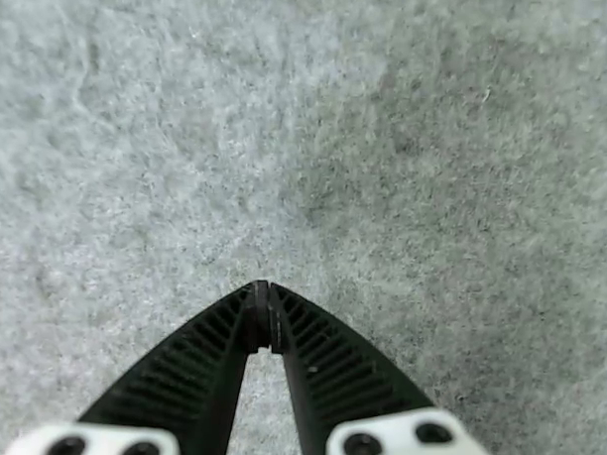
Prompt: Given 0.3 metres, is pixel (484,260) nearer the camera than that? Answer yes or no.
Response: Yes

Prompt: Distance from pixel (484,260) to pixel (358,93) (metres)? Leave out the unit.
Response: 0.073

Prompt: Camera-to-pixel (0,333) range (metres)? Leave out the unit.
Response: 0.159

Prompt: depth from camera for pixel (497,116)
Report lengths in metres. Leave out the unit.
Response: 0.156

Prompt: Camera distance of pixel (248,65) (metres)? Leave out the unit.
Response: 0.150

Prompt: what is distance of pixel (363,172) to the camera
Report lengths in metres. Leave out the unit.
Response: 0.157

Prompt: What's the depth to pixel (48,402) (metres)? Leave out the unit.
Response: 0.163

